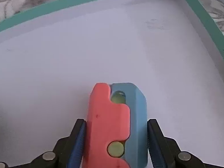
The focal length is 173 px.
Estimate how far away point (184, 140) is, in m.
0.123
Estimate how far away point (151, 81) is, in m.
0.148
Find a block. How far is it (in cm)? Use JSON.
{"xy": [114, 132], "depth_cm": 10.4}
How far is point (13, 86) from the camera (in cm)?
15.4
